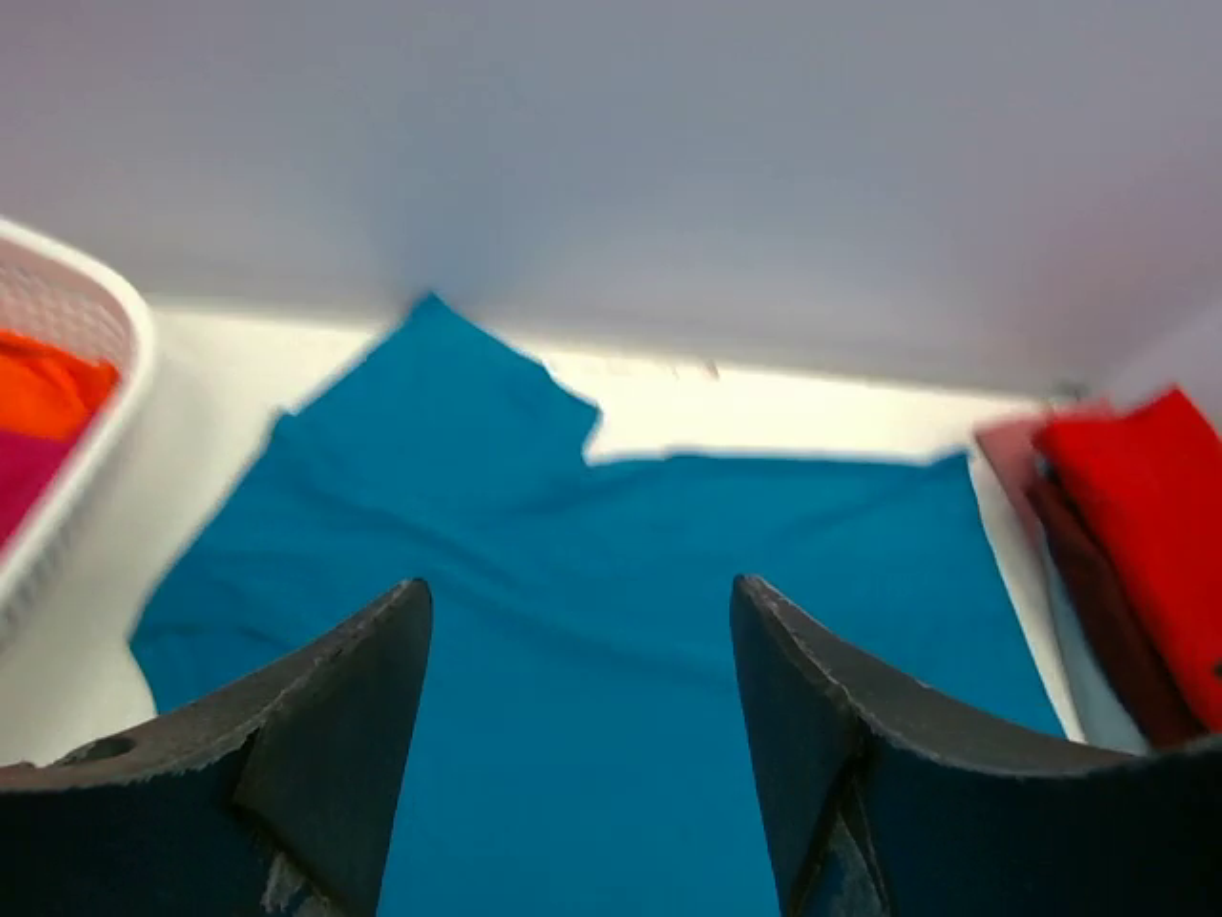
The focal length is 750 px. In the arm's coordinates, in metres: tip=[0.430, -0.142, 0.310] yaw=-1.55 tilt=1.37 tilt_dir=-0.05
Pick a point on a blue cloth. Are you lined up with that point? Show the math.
Blue cloth: pixel (579, 782)
Spot straight below the gripper: (428, 777)
Offset right in the picture ≈ 0.085 m
Offset up in the picture ≈ 0.000 m
Picture right, in the arm's axes = (cos(yaw), sin(yaw)) = (cos(-1.55), sin(-1.55)) = (0.021, -1.000)
Picture up, in the arm's axes = (-sin(yaw), cos(yaw)) = (1.000, 0.021)
Move = offset right · picture right + offset up · picture up = 0.085 · (0.021, -1.000) + 0.000 · (1.000, 0.021) = (0.002, -0.085) m
Goal = tip + move = (0.430, -0.142) + (0.002, -0.085) = (0.432, -0.227) m
Length of the move = √(0.002² + (-0.085)²) = 0.085 m
Lined up (within 0.02 m)? 0.085 ≥ 0.02, so no
